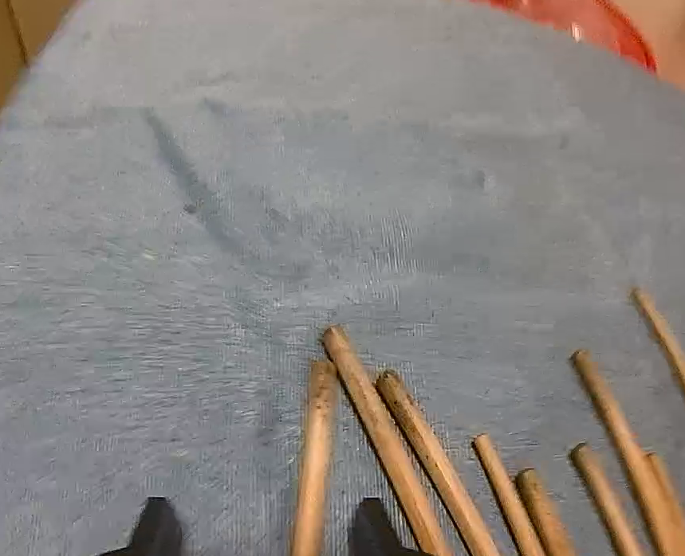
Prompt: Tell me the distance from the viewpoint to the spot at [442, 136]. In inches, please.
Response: Approx. 9.9 inches.

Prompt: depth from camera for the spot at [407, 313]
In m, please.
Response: Approx. 0.179 meters.

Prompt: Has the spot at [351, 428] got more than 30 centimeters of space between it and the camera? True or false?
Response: False.

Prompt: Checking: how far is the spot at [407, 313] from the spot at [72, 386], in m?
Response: Approx. 0.120 meters.

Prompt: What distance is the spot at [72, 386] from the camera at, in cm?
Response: Approx. 13.7 centimeters.

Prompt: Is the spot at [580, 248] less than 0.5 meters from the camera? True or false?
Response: True.

